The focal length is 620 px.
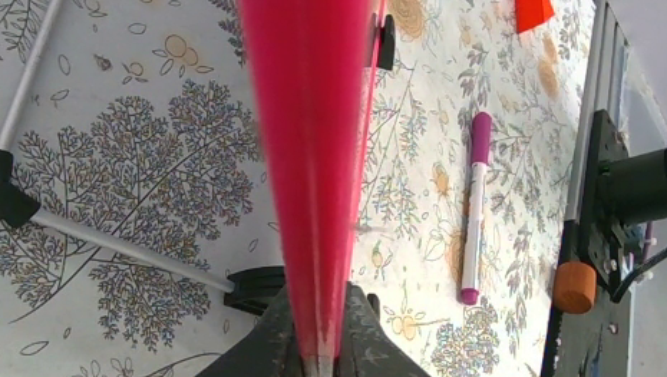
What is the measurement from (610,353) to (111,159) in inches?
17.85

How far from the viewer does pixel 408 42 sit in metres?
0.403

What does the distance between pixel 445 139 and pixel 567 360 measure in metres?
0.197

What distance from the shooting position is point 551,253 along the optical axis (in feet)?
1.590

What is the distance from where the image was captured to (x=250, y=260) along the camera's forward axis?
26.2cm

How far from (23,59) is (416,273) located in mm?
224

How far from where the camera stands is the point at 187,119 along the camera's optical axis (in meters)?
0.256

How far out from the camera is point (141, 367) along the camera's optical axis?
0.213 m

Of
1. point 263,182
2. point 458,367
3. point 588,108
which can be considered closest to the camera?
point 263,182

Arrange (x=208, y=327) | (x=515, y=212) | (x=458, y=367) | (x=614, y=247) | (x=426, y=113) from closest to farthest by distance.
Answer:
(x=208, y=327), (x=458, y=367), (x=426, y=113), (x=515, y=212), (x=614, y=247)

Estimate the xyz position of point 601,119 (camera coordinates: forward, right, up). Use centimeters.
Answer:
(62.8, 27.1, 6.9)

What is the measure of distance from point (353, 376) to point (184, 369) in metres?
0.153

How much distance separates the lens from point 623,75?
0.753 metres

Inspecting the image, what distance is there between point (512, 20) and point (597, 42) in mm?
220

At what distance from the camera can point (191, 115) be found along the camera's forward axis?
25.8 centimetres

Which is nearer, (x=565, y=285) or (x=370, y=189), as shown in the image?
(x=370, y=189)

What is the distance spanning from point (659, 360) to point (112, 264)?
22.81 inches

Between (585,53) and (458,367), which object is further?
(585,53)

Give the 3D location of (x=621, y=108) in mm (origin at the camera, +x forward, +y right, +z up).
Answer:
(716, 332, 92)

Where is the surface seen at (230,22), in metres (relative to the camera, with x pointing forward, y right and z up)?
(0.289, -0.048, 0.077)

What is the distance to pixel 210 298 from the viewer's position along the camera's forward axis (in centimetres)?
24.1

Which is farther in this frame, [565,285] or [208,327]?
[565,285]

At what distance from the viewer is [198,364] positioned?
230mm
